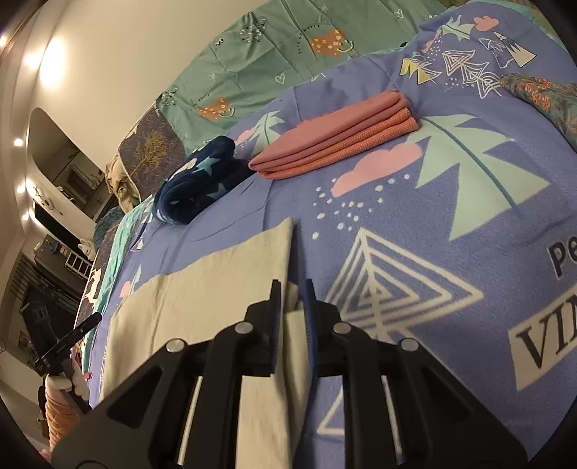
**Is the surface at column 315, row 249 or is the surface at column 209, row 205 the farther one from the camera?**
Of the two, the surface at column 315, row 249 and the surface at column 209, row 205, the farther is the surface at column 209, row 205.

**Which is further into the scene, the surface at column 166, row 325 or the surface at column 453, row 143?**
Ranking the surface at column 166, row 325 and the surface at column 453, row 143 by depth, the farther comes out as the surface at column 166, row 325.

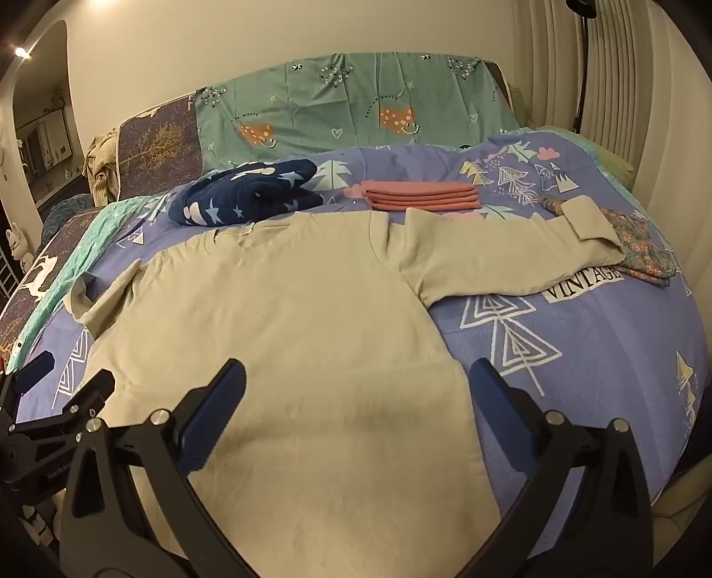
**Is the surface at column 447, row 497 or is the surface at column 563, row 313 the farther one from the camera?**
Of the two, the surface at column 447, row 497 and the surface at column 563, row 313, the farther is the surface at column 563, row 313.

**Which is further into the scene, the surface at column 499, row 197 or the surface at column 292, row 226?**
Ranking the surface at column 499, row 197 and the surface at column 292, row 226 by depth, the farther comes out as the surface at column 499, row 197.

